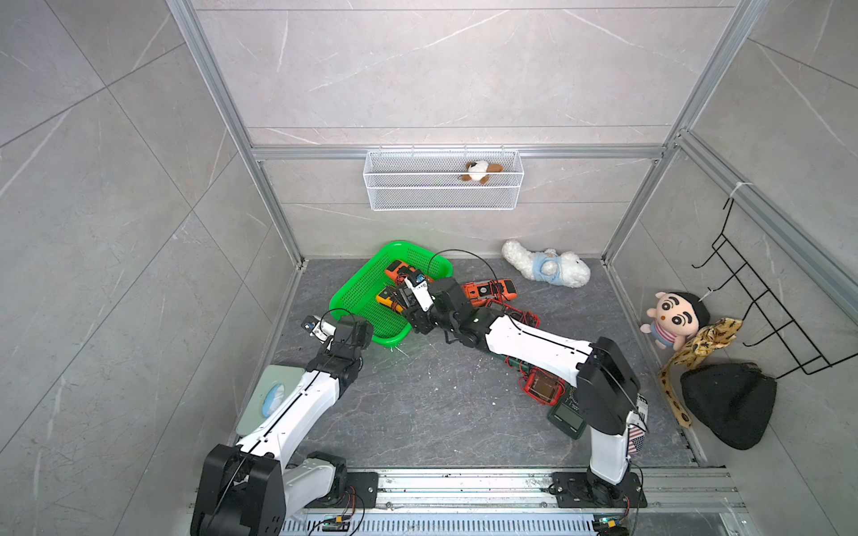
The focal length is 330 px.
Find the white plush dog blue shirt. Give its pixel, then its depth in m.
(549, 266), 1.032 m
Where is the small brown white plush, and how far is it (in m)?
(477, 170), 0.883 m
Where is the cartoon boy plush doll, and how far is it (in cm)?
(675, 315), 82.8 cm
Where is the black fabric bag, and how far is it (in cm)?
(714, 390), 69.3 cm
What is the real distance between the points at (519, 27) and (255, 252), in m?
0.926
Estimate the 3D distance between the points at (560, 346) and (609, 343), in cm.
7.2
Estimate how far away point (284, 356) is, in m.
0.978
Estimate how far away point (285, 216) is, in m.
1.123
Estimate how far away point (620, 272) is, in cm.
123.3
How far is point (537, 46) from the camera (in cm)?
74.9
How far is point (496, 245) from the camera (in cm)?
119.9
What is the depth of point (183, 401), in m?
0.724
